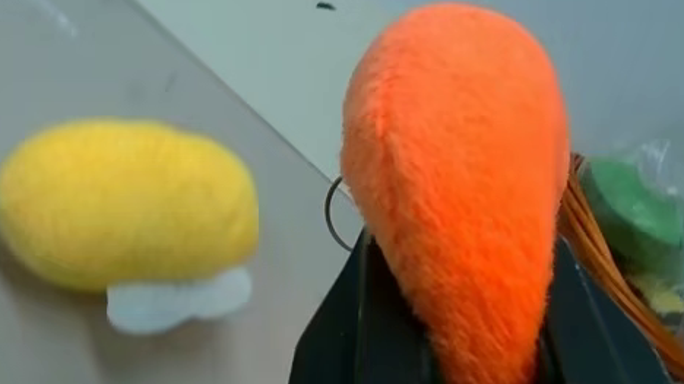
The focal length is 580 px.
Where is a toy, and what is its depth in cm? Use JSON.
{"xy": [114, 206], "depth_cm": 19.3}
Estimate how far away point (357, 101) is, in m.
0.071
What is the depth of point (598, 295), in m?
0.069
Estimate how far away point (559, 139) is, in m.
0.076
